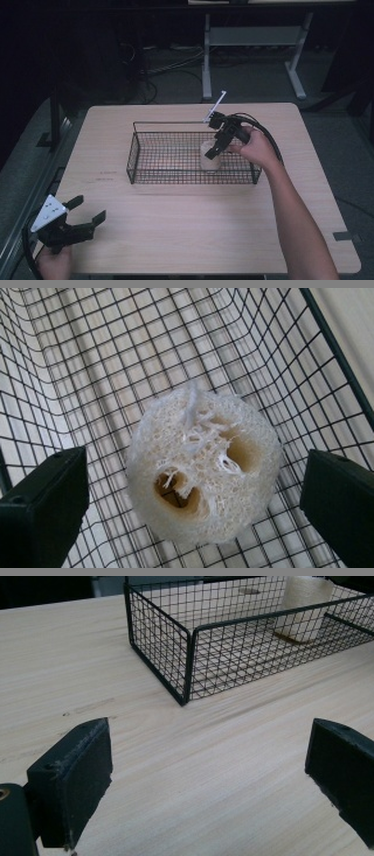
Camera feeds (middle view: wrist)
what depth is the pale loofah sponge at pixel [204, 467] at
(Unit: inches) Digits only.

4

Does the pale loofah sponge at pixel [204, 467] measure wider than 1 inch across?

Yes

